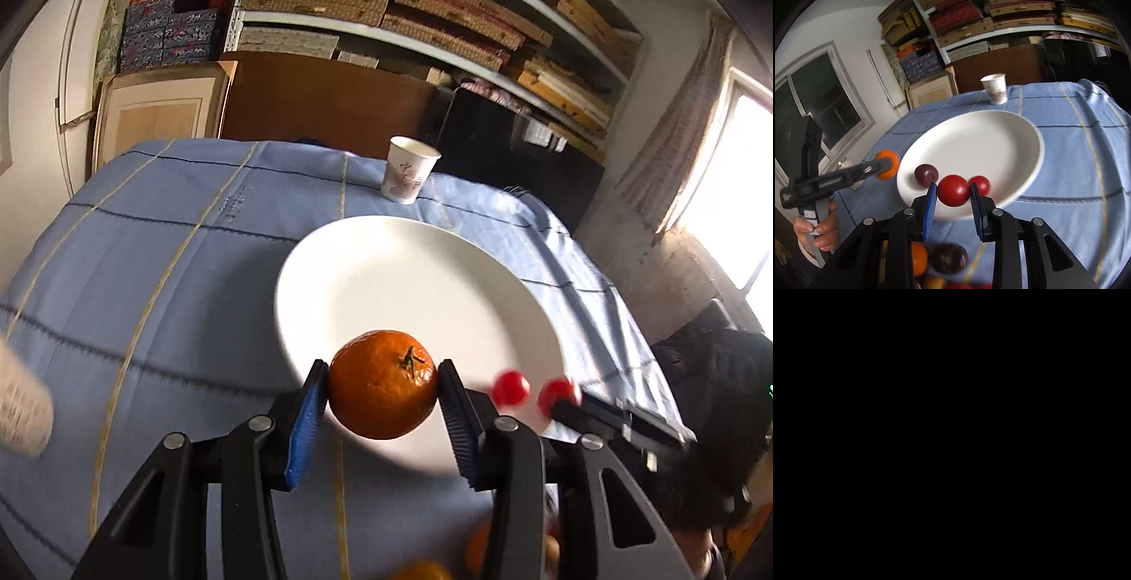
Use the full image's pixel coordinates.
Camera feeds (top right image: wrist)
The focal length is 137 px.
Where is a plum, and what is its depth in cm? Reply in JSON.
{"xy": [926, 173], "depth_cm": 20.5}
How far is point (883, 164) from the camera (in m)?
0.16
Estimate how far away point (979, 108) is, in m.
0.41
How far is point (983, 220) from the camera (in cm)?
6.9
